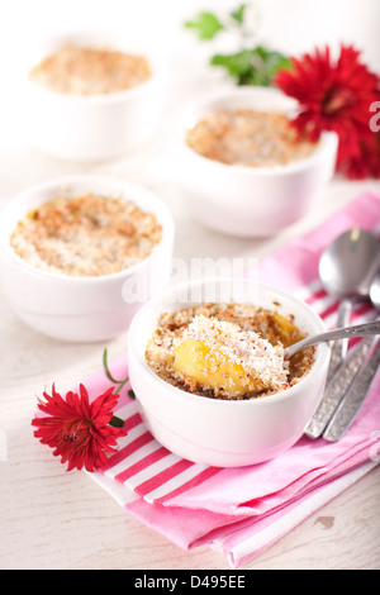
**Before I do anything, I need to know how wide the white ceramic bowl at column 214, row 415 is. [centimeters]**
9.6 centimeters

**What's the real length of the baked crumble dessert at column 227, row 351, longest dimension? [centimeters]**
8.3 centimeters

**What's the minimum gripper opening that fits around the red dahlia flower at column 79, row 427? [centimeters]**
4.4 centimeters

